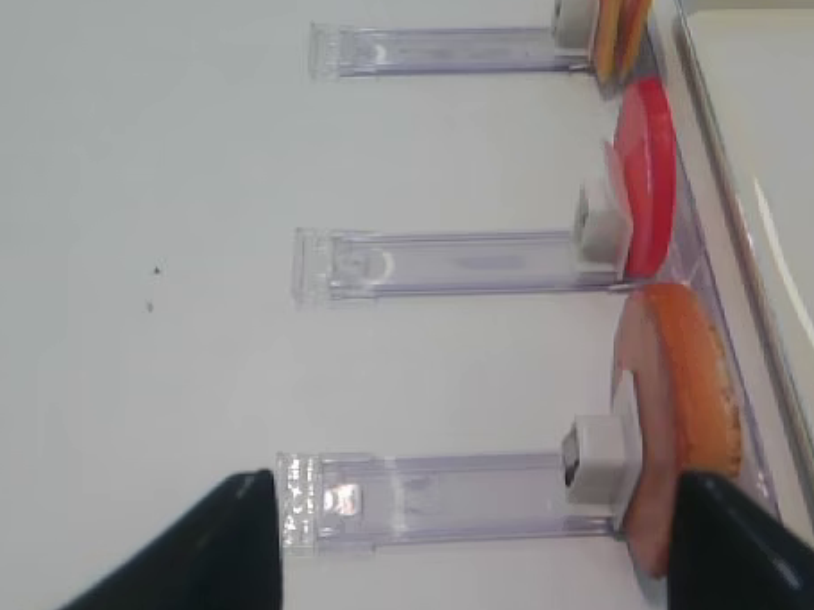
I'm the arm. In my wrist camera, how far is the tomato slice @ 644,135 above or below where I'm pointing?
The up/down move of the end effector in its own frame that lines it up with the tomato slice @ 644,135 is 0.6 centimeters up.
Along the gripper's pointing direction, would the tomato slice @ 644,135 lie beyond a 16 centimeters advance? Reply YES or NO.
YES
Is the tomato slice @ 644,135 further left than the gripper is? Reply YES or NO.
NO
